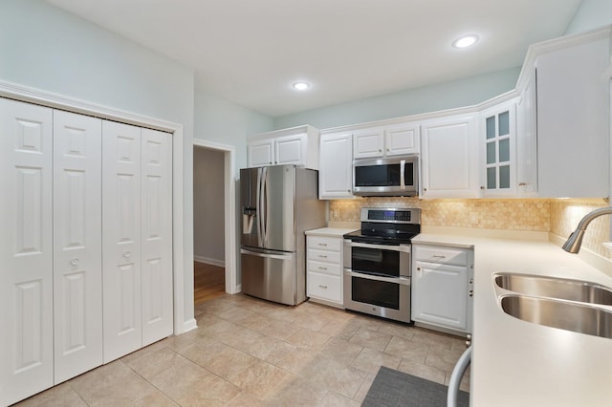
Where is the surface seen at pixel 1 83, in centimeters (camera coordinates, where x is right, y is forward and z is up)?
(-192, 170, 76)

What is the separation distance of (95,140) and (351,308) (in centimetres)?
299

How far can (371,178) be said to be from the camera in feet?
10.8

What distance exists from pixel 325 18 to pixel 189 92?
5.15ft

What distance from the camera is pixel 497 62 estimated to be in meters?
2.69

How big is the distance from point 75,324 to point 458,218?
375cm

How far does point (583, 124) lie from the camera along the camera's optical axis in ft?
4.71

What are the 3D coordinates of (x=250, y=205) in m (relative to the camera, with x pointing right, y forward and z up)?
(-0.76, 3.64, -0.03)

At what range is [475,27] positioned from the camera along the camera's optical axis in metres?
2.13

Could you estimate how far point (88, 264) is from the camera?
2.11 m

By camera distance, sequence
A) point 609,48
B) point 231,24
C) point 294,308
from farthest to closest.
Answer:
1. point 294,308
2. point 231,24
3. point 609,48

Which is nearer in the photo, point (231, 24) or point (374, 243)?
point (231, 24)

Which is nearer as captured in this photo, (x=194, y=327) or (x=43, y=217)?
(x=43, y=217)

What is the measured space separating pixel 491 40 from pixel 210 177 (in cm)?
510

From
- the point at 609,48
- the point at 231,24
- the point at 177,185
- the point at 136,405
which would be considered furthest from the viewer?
the point at 177,185

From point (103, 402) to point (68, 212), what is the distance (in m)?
1.35

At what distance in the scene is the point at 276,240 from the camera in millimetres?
3426

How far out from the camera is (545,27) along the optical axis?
6.97 ft

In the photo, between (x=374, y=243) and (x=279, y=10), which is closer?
(x=279, y=10)

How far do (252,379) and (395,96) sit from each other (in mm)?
3446

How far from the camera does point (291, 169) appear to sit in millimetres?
3350

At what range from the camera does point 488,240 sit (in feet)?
8.99

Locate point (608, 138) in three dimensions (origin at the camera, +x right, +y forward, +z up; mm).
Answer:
(1527, 1358, 330)
